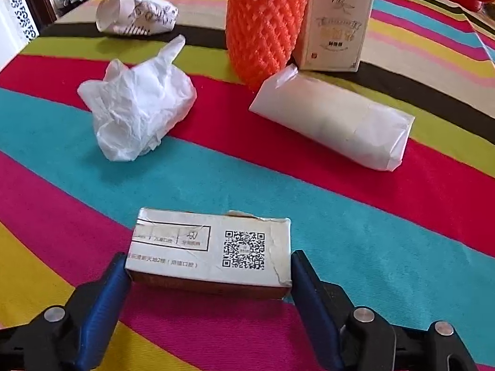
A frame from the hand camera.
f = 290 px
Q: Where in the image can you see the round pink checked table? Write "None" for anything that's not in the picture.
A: None
